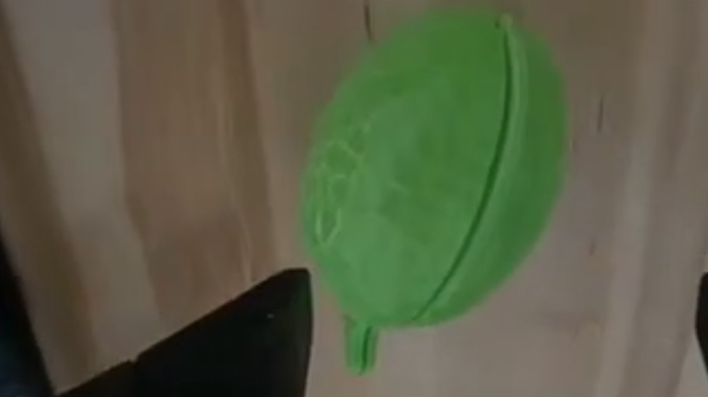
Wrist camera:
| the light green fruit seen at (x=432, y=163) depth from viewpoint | 0.125 m |
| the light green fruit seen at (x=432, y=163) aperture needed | 0.057 m |
